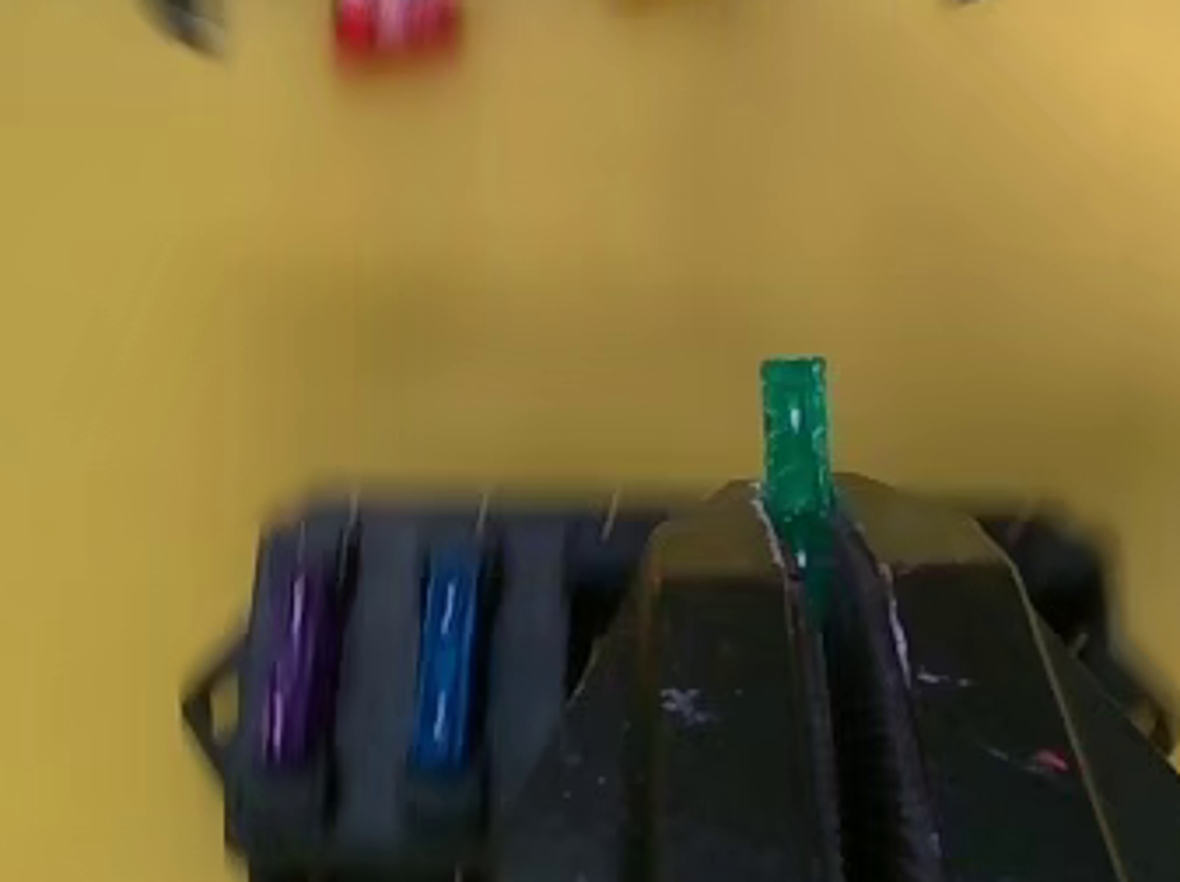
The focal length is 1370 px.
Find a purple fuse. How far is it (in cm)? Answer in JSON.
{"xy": [302, 680], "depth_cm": 14.2}
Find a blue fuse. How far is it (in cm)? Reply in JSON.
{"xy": [456, 568], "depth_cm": 14.6}
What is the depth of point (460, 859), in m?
0.14
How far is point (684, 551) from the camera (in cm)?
8.0
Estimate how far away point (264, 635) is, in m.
0.15
